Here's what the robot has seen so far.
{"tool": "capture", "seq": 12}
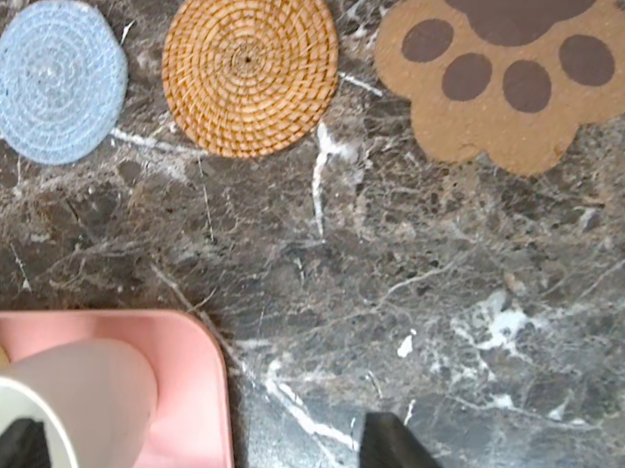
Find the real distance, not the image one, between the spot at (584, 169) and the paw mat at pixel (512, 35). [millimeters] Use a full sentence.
distance from the spot at (584, 169) to the paw mat at pixel (512, 35) is roughly 68mm

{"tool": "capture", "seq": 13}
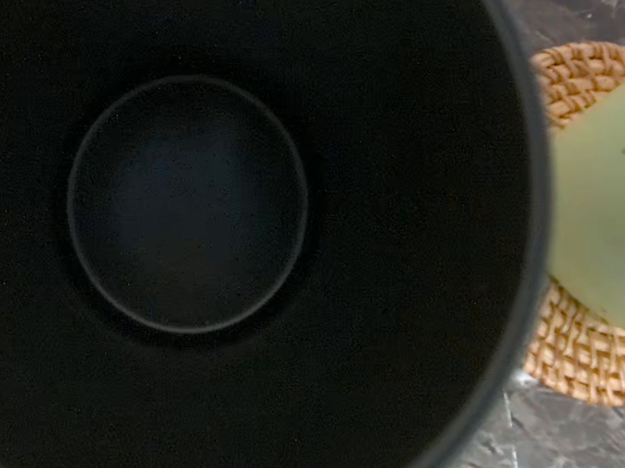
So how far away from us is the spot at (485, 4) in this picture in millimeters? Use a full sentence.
In this image, the depth of the spot at (485, 4) is roughly 66mm.

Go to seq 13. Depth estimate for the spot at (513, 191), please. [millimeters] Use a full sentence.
The spot at (513, 191) lies at roughly 71mm from the camera.

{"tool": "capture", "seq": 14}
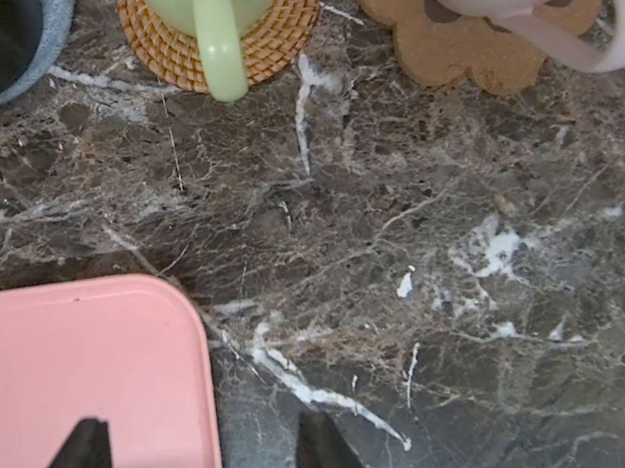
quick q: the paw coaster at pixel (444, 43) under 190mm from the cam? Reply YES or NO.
NO

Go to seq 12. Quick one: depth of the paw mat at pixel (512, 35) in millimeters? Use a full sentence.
Along the camera's viewing axis, the paw mat at pixel (512, 35) is 265mm out.

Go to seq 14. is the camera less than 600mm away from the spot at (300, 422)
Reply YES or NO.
YES

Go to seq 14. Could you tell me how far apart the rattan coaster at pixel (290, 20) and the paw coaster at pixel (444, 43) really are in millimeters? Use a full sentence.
A straight line from the rattan coaster at pixel (290, 20) to the paw coaster at pixel (444, 43) would be 77mm long.

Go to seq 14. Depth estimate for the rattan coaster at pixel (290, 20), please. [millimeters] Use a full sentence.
By my estimate, the rattan coaster at pixel (290, 20) is 254mm from the camera.

